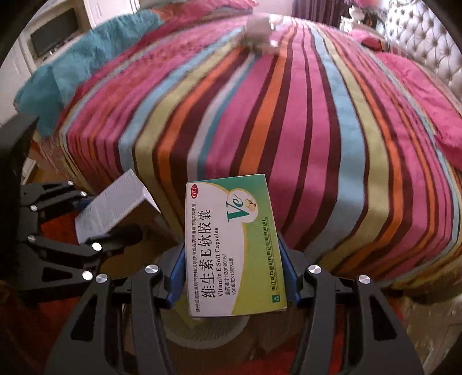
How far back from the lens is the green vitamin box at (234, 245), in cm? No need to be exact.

It's roughly 9 cm from the lens.

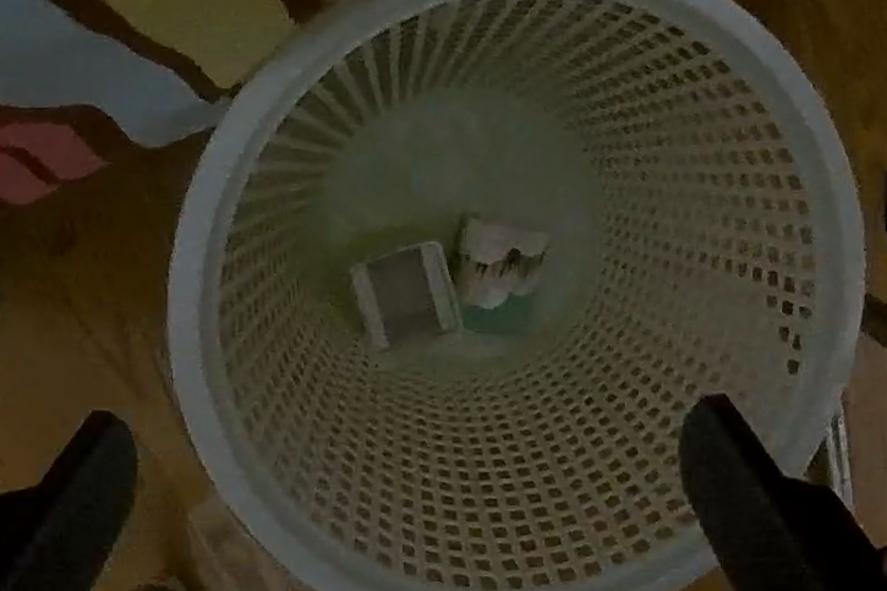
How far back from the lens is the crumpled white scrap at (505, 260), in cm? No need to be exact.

It's roughly 44 cm from the lens.

